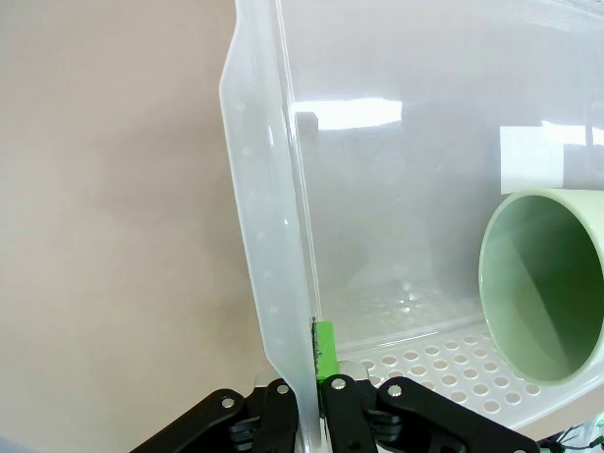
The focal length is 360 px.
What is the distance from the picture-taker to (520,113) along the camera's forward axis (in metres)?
0.17

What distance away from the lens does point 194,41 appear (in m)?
0.16

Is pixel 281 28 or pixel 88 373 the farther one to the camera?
pixel 88 373

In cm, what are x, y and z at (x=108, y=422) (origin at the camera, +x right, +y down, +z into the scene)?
(-15.4, 15.5, 22.3)

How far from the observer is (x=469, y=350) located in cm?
18.0

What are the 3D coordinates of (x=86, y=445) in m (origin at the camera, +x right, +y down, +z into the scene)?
(-0.193, 0.196, 0.234)

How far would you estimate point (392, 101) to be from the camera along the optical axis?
16.7 centimetres

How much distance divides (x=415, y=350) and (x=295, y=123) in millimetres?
140

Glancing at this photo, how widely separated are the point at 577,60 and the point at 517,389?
20.4 cm

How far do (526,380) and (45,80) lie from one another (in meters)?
0.32

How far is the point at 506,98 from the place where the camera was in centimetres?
16.6

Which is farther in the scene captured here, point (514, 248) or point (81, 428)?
point (81, 428)

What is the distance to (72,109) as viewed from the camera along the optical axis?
16.6 cm

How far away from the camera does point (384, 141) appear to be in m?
0.17

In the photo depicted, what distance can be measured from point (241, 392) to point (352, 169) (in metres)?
0.15

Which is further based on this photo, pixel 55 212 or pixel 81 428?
pixel 81 428

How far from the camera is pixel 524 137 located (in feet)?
0.56

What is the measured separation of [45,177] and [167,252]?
0.09 metres

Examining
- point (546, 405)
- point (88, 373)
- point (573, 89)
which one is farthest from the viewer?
point (88, 373)

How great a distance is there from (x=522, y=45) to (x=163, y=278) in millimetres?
248

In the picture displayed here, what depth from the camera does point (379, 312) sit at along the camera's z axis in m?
0.20

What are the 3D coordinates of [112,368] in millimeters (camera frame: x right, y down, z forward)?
(-131, 98, 209)

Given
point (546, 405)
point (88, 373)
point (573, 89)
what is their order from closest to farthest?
1. point (546, 405)
2. point (573, 89)
3. point (88, 373)
